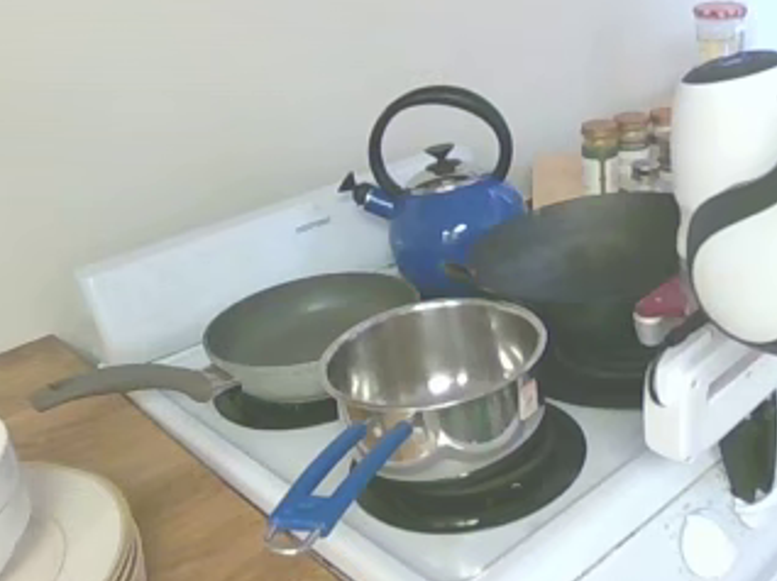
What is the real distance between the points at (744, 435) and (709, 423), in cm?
6.5
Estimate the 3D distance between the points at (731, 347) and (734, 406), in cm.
4.8
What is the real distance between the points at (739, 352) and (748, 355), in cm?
1.8
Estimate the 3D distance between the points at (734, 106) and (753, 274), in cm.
13.1
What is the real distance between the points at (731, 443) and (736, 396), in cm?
6.9
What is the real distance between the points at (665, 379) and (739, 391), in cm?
7.2
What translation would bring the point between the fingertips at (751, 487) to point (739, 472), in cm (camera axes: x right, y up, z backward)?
-1.3, 1.6, 1.7
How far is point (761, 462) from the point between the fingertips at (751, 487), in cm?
3.4
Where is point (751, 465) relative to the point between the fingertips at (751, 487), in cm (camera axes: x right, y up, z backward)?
-0.8, 2.5, 3.2
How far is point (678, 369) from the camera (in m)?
0.626
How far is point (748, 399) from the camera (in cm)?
68.1
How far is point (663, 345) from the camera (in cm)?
62.3
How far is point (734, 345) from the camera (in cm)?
65.0
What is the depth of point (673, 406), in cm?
63.0
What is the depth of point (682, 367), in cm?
62.5
